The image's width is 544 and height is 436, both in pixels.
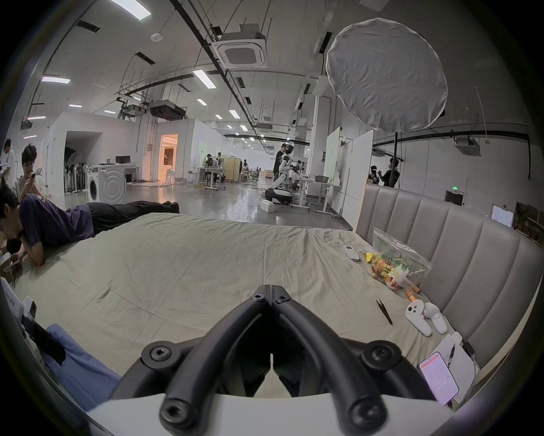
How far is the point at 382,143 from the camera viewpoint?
276.46 inches

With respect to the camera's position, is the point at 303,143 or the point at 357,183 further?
the point at 303,143

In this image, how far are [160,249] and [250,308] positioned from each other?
647 mm

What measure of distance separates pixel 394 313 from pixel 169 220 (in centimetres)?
115.9

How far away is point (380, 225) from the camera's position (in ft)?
2.467

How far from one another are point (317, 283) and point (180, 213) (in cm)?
289.9

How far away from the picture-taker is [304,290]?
0.457 metres

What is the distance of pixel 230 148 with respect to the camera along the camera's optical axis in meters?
7.046

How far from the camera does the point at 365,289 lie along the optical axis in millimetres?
462

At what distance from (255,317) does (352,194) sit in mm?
3237

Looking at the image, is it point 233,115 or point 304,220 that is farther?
point 233,115

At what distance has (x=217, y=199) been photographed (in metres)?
3.961

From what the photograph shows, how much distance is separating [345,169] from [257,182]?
14.260ft

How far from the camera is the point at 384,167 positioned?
700.7cm

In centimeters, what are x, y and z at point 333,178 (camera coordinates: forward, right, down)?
(351.3, 142.3, -91.6)

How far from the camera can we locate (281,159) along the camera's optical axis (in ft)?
12.930

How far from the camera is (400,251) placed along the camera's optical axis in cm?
39.6

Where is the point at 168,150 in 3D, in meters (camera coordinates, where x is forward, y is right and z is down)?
(6.126, -4.868, -3.178)

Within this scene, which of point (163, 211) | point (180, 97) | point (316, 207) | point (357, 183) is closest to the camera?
point (163, 211)

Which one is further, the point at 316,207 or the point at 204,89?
the point at 204,89

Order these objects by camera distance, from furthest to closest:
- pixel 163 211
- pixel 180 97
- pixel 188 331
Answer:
pixel 180 97, pixel 163 211, pixel 188 331

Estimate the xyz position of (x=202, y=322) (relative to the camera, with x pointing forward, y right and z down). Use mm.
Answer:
(295, -159, 238)

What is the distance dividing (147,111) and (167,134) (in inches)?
63.32
